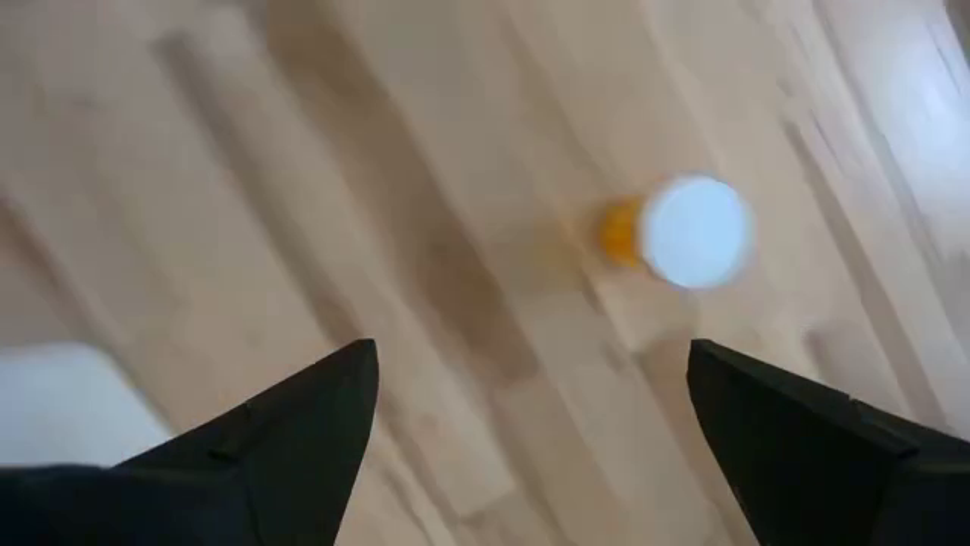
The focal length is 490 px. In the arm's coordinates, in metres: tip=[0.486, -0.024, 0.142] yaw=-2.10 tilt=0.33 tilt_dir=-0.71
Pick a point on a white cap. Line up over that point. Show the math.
White cap: at (694, 219)
Spot straight below the gripper: (494, 300)
Offset right in the image ~ 0.076 m
Offset up in the image ~ 0.039 m
Image right, in the arm's axes = (cos(yaw), sin(yaw)) = (cos(-2.10), sin(-2.10)) = (-0.505, -0.863)
Image up, in the arm's axes = (-sin(yaw), cos(yaw)) = (0.863, -0.505)
Move = offset right * image right + offset up * image up = 0.076 * (-0.505, -0.863) + 0.039 * (0.863, -0.505) = (-0.005, -0.085) m
Target = tip + move = (0.486, -0.024) + (-0.005, -0.085) = (0.481, -0.109) m
Distance to move = sqrt((-0.005)**2 + (-0.085)**2) = 0.085 m
Already lined up (within 0.02 m)? 0.085 >= 0.02, so no
